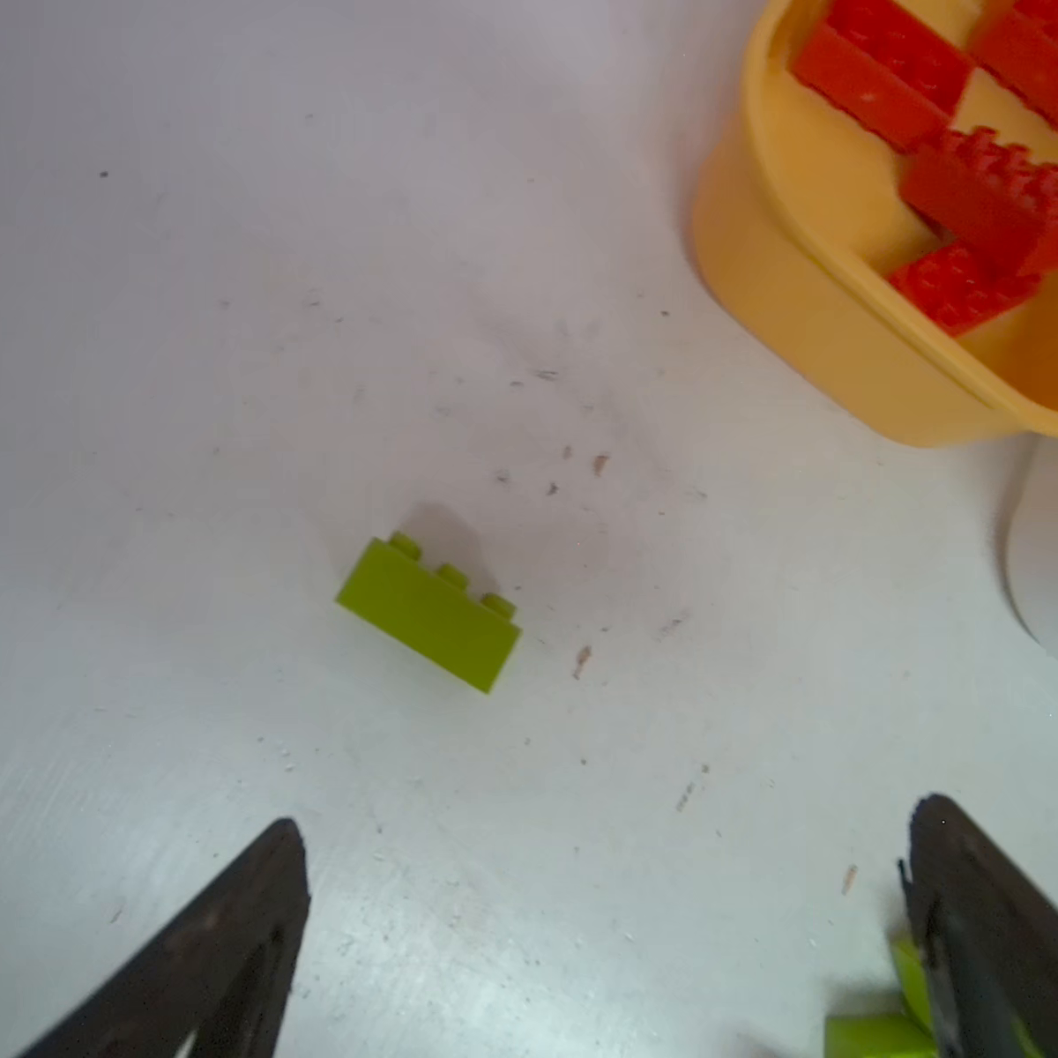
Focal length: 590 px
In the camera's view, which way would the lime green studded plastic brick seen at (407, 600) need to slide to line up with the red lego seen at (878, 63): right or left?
Right
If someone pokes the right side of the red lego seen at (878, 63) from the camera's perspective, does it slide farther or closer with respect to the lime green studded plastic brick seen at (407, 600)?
Closer
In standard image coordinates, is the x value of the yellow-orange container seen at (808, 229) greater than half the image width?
Yes
